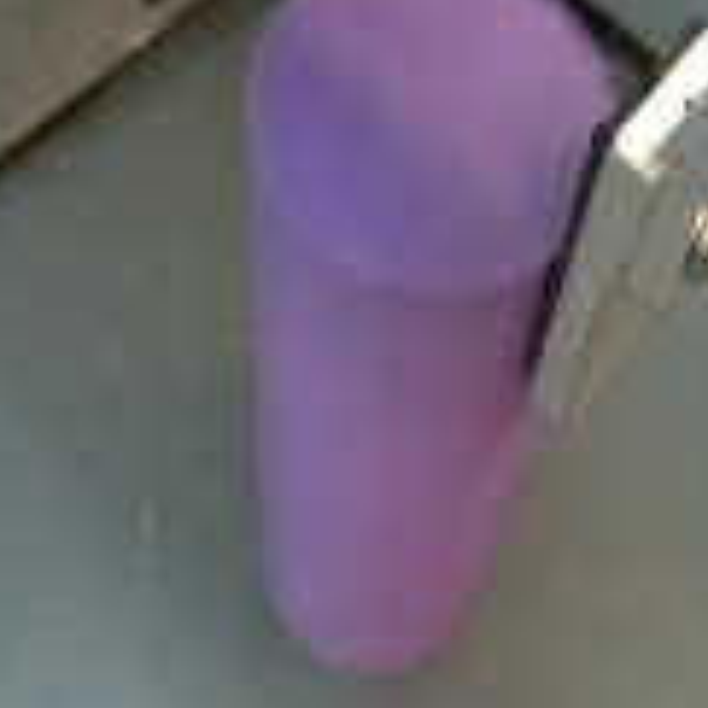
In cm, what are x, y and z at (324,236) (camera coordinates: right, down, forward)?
(-0.4, -1.2, 12.0)

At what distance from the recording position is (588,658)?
199 mm

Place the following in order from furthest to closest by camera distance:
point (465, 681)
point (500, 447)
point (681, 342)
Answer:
point (681, 342) > point (465, 681) > point (500, 447)

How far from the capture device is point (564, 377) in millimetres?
135

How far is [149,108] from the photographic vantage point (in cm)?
25.8

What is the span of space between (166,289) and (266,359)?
0.09 meters

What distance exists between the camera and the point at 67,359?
0.726 feet

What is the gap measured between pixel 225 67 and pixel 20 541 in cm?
12.2

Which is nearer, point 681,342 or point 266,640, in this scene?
point 266,640

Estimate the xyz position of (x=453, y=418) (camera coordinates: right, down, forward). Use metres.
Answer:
(0.014, 0.007, 0.137)

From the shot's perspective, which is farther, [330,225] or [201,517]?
[201,517]

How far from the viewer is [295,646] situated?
196mm

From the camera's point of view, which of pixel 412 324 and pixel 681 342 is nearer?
pixel 412 324

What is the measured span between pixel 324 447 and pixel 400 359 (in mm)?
22

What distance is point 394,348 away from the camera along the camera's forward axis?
0.13 m

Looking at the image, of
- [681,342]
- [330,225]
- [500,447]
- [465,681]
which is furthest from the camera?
[681,342]

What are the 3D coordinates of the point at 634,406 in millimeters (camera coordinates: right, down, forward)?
(68, 9, 227)

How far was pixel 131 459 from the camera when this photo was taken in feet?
0.69

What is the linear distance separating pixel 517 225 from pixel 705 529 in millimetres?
117

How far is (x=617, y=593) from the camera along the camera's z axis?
0.21 meters

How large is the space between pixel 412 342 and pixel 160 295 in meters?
0.12

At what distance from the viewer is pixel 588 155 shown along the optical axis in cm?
11.7

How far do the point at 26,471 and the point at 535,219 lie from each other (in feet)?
0.44
